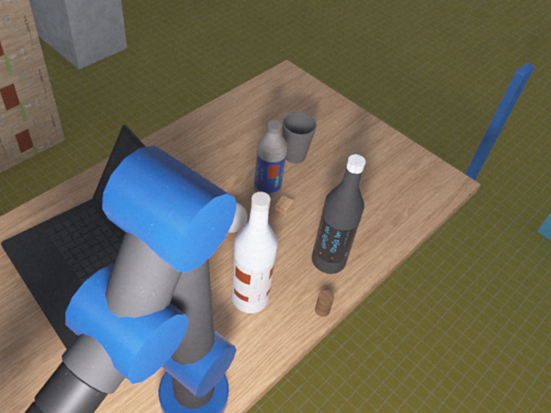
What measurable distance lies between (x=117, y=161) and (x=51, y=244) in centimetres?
21.9

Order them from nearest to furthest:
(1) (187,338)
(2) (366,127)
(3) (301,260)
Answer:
(1) (187,338), (3) (301,260), (2) (366,127)

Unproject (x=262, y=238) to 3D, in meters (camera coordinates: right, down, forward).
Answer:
(-0.022, 0.055, 0.969)

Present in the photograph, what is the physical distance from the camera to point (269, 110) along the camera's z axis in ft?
5.02

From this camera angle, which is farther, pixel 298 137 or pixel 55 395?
pixel 298 137

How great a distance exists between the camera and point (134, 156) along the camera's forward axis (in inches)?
22.25

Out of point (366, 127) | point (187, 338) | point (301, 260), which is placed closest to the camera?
point (187, 338)

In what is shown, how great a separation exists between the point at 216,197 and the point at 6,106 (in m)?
2.13

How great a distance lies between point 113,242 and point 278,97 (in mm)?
638

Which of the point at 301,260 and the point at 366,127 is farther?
the point at 366,127

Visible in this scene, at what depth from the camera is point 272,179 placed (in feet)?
4.21

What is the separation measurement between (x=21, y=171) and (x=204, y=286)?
2162mm

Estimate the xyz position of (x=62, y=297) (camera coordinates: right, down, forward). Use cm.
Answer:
(-41.2, 17.7, 109.5)

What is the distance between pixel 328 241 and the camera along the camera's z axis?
1126 mm

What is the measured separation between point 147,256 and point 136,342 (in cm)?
9.3

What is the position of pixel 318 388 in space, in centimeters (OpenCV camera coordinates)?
(15.3, 64.4, 201.9)

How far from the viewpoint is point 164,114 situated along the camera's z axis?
288.2 cm

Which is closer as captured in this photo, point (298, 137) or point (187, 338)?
point (187, 338)

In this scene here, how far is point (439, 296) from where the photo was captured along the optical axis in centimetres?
232.0

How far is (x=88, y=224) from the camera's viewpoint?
47.80 inches

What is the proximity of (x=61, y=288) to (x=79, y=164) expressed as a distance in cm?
161.4

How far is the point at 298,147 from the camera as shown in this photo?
53.49 inches

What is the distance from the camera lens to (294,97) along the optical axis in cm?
157.5
